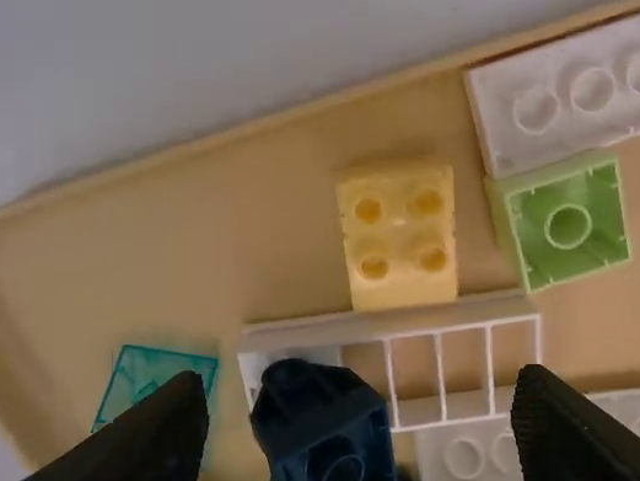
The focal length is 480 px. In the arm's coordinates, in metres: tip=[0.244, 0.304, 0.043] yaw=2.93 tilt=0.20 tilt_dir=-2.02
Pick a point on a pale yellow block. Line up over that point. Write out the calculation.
Pale yellow block: at (401, 235)
Spot straight below the gripper: (353, 293)
Offset right in the picture ≈ 0.015 m
Offset up in the picture ≈ 0.017 m
Picture right, in the arm's axes = (cos(yaw), sin(yaw)) = (cos(2.93), sin(2.93)) = (-0.978, 0.210)
Picture up, in the arm's axes = (-sin(yaw), cos(yaw)) = (-0.210, -0.978)
Move = offset right × picture right + offset up × picture up = 0.015 × (-0.978, 0.210) + 0.017 × (-0.210, -0.978) = (-0.018, -0.013) m
New position = tip + move = (0.244, 0.304) + (-0.018, -0.013) = (0.226, 0.291) m
Distance to move = √((-0.018)² + (-0.013)²) = 0.022 m
Lined up before moving (within 0.02 m)? 0.022 ≥ 0.02, so no
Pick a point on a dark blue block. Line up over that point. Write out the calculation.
Dark blue block: at (331, 438)
Spot straight below the gripper: (353, 293)
Offset right in the picture ≈ -0.007 m
Offset up in the picture ≈ -0.031 m
Picture right, in the arm's axes = (cos(yaw), sin(yaw)) = (cos(2.93), sin(2.93)) = (-0.978, 0.210)
Picture up, in the arm's axes = (-sin(yaw), cos(yaw)) = (-0.210, -0.978)
Move = offset right × picture right + offset up × picture up = -0.007 × (-0.978, 0.210) + (-0.031) × (-0.210, -0.978) = (0.013, 0.029) m
New position = tip + move = (0.244, 0.304) + (0.013, 0.029) = (0.257, 0.333) m
Distance to move = √(0.013² + 0.029²) = 0.032 m
Lined up before moving (within 0.02 m)? 0.032 ≥ 0.02, so no
